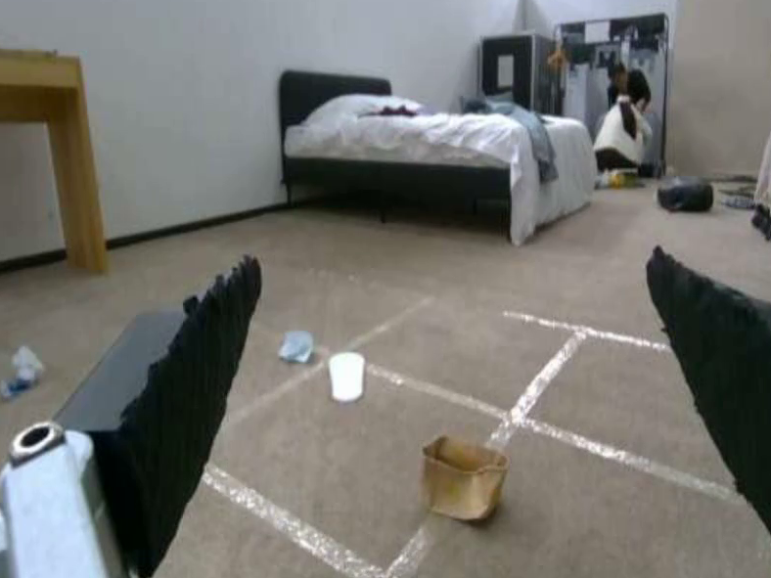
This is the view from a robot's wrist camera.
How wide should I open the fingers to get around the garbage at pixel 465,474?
Approximately 15.3 cm
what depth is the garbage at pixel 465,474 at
Approximately 94.5 cm
